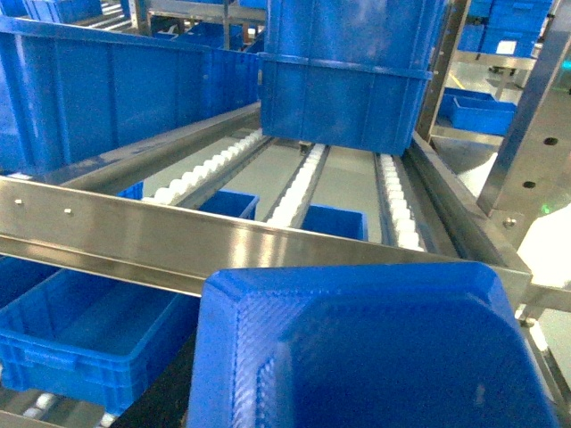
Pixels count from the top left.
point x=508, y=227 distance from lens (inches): 16.5
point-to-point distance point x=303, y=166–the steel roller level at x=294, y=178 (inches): 2.8
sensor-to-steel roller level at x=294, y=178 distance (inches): 22.0
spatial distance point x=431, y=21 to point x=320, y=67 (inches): 8.4
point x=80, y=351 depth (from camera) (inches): 26.1
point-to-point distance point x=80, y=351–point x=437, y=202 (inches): 26.6
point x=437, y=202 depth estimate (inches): 21.2
